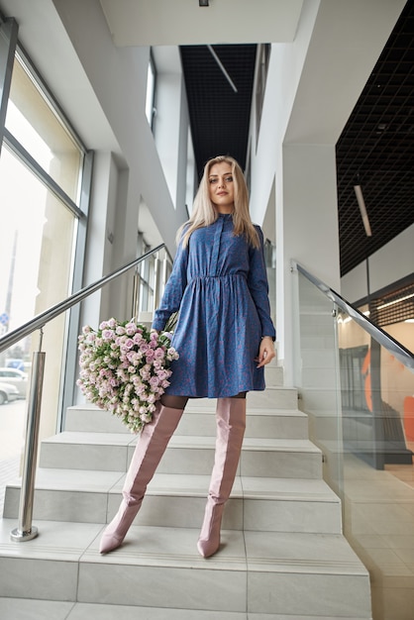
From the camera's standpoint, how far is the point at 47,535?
1648 millimetres

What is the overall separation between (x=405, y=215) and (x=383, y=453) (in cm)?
597

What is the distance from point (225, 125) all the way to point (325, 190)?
283 inches

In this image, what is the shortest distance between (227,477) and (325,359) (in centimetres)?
110

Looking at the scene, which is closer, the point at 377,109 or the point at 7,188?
the point at 7,188

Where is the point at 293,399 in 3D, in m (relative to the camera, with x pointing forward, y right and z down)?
(2.76, 0.58, 0.60)

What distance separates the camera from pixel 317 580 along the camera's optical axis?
1.44m

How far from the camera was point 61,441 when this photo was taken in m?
2.17

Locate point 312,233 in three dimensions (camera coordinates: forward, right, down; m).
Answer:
(3.46, 0.89, -0.65)

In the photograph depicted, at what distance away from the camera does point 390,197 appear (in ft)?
19.2

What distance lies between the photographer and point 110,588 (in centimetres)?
145

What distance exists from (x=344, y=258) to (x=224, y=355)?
7.90 m

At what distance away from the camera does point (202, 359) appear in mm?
1582

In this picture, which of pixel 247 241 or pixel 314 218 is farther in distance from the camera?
pixel 314 218

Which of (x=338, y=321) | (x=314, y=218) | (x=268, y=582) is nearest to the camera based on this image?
(x=268, y=582)

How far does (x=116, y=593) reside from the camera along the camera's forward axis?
1450 mm

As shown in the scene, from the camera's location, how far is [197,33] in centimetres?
340

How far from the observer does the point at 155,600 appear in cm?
144

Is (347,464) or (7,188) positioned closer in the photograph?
(347,464)

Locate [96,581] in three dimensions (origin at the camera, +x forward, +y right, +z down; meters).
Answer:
(1.46, -0.39, 0.97)

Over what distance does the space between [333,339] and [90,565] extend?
5.13 ft

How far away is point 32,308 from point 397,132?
3.98 meters

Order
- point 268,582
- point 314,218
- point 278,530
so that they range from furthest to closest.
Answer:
point 314,218
point 278,530
point 268,582
